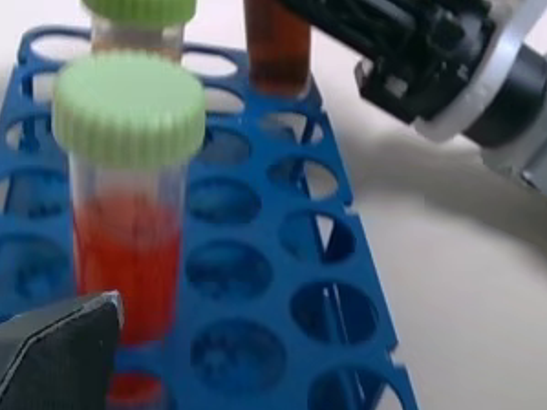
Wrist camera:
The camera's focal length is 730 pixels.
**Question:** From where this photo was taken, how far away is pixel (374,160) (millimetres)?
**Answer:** 359 mm.

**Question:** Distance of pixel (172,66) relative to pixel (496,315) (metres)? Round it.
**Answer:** 0.18 m.

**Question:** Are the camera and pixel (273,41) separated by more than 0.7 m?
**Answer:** Nope.

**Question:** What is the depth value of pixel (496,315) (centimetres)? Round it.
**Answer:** 29 cm.

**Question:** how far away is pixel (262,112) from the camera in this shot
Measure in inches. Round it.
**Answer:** 12 in.

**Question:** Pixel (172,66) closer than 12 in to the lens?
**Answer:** Yep.

